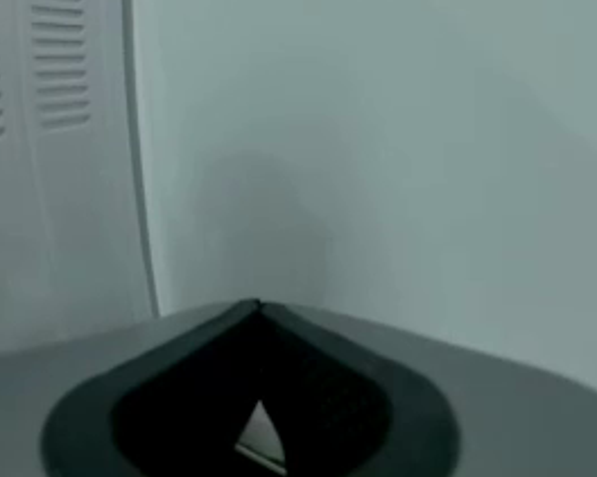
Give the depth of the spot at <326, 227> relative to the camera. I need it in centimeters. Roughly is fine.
26 cm
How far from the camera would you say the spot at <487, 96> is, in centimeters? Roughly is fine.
18 cm
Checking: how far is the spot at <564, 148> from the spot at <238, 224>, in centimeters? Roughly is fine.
25 cm
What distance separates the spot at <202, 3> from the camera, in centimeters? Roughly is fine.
22 cm
